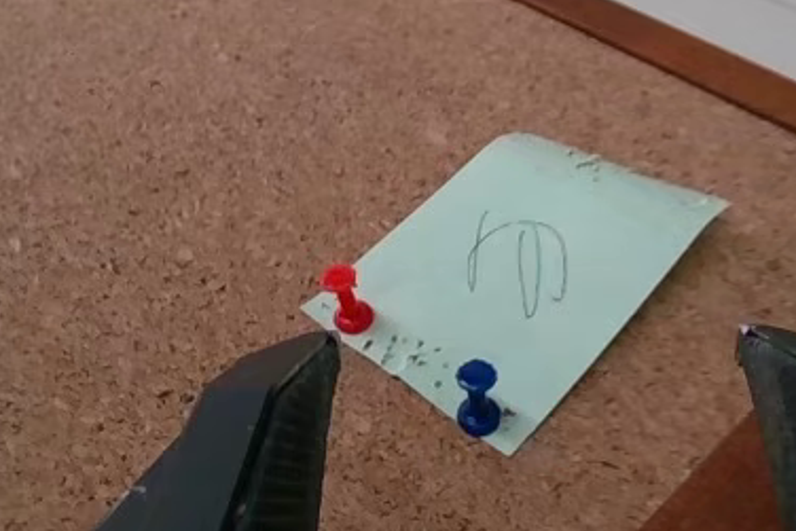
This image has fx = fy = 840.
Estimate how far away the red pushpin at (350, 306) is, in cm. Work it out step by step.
Real span ≈ 1.3 cm
Endpoints: (336, 264), (359, 332)
Apparent span = √((359 − 336)² + (332 − 264)²) = 72 px
Distance = focal length × real span ÷ apparent span = 840 × 1.3 ÷ 72 = 15.2 cm
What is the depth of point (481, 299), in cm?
15.8
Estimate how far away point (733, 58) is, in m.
0.219
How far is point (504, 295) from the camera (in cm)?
15.9
